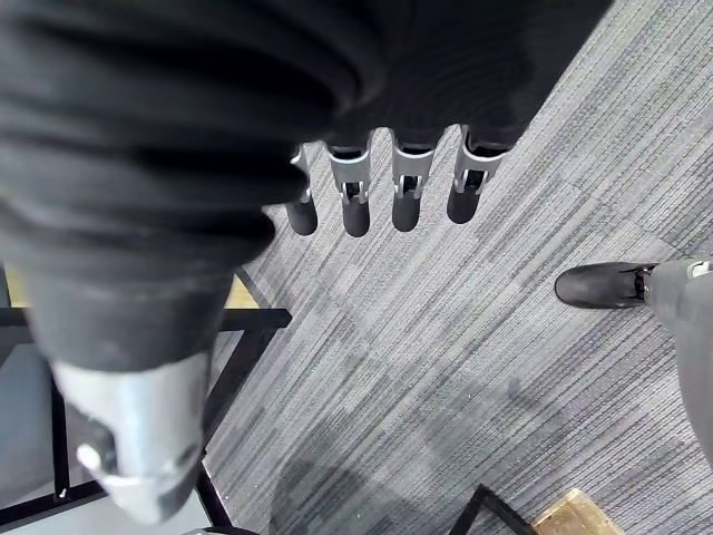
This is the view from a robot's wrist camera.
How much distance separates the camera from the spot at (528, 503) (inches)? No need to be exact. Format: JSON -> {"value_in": 23}
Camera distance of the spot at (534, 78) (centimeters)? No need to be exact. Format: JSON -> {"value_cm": 7}
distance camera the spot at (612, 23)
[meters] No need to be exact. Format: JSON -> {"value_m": 0.52}
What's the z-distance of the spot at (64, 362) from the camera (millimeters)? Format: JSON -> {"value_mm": 60}
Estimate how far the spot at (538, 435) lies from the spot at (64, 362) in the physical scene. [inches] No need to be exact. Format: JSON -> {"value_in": 27}
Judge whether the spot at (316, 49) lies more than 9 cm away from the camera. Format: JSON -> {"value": false}
